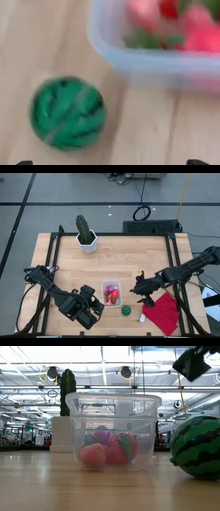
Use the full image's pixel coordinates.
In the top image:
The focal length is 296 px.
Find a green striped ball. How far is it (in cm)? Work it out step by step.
Position in the image: (67, 113)
Endpoints: (30, 112), (105, 112)
Size in the image = 105 − 30 = 75 px
Physical size ≈ 5.8 cm
Depth = focal length × physical size ÷ size in the image = 296 × 5.8 ÷ 75 = 22.9 cm
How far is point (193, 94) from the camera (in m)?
0.256
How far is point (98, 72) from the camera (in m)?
0.280
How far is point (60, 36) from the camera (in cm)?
29.9
